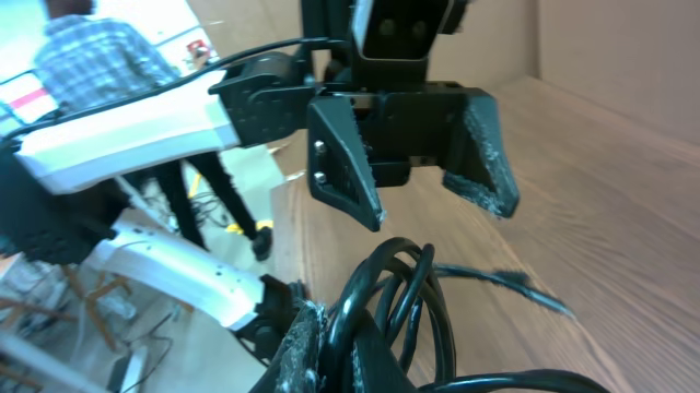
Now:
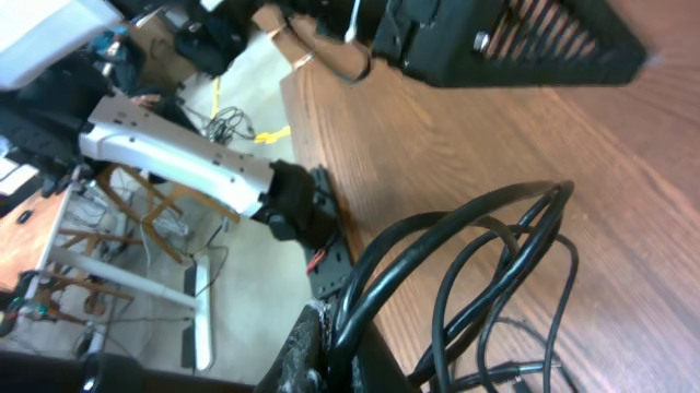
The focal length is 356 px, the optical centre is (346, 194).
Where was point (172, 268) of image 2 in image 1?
[101, 354]
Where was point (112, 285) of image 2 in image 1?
[20, 368]
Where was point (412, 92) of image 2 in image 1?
[392, 226]
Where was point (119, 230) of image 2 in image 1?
[51, 302]
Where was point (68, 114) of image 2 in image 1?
[93, 218]
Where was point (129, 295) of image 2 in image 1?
[38, 383]
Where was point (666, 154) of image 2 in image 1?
[601, 324]
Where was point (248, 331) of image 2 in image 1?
out of view
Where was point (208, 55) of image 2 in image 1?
hidden
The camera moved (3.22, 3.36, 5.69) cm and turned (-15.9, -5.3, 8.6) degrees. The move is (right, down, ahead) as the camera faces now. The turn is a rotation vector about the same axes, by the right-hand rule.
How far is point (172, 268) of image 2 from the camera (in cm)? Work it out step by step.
In image 1: (101, 354)
Lens distortion: small
With the camera's turn undone = (101, 354) rotated by (15.9, 5.3, -8.6) degrees = (181, 268)
Shift in x = 181 − 172 = 9 px, too small to triangulate
Depth by eye ≈ 236.0 cm
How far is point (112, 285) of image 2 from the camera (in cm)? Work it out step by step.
In image 1: (20, 368)
Lens distortion: small
With the camera's turn undone = (20, 368) rotated by (15.9, 5.3, -8.6) degrees = (121, 286)
Shift in x = 121 − 112 = 9 px, too small to triangulate
Depth by eye ≈ 262.8 cm
